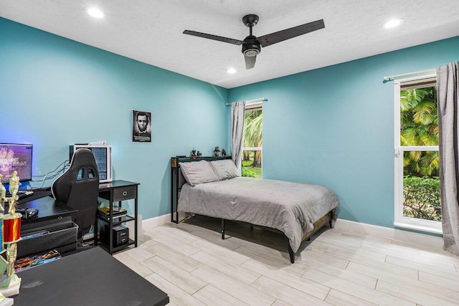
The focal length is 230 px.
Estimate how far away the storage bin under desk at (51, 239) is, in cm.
118.1
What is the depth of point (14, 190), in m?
0.741
